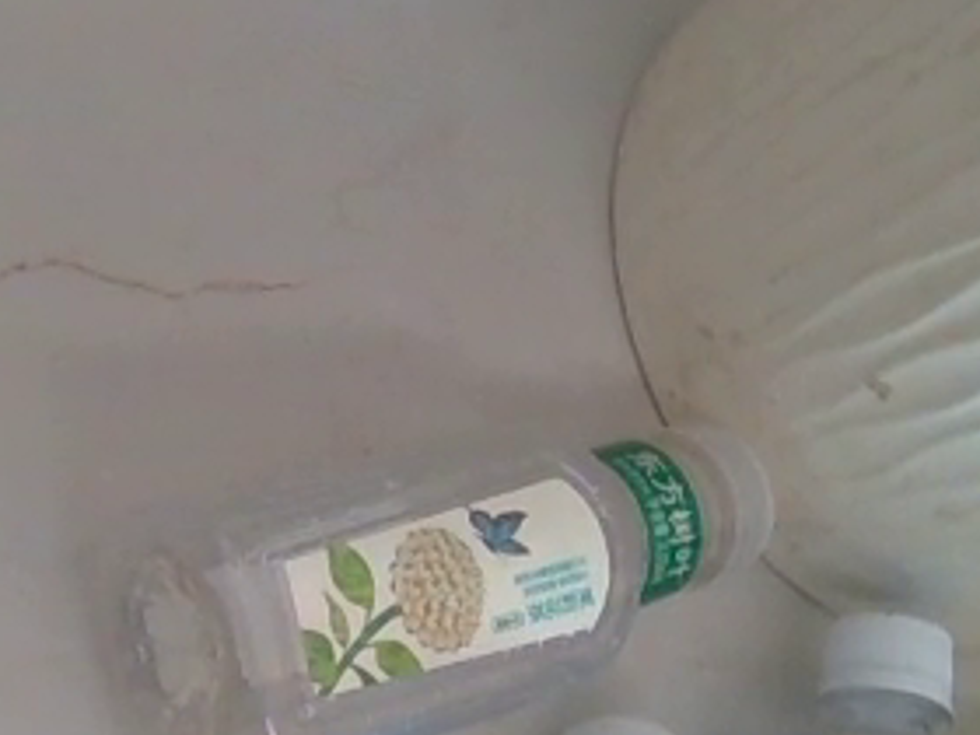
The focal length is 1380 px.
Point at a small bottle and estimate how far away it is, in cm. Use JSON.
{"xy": [313, 635], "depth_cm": 25.1}
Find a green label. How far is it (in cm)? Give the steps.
Position in the image: (649, 470)
Edges: (636, 441), (681, 588)
Apparent size = √((681 - 636)² + (588 - 441)²) = 154 px
Actual size ≈ 3.6 cm
Distance from the camera = focal length × actual size / apparent size = 1380 × 3.6 / 154 = 32.3 cm
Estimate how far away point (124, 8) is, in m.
0.338
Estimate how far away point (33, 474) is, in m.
0.301
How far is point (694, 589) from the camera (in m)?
0.339
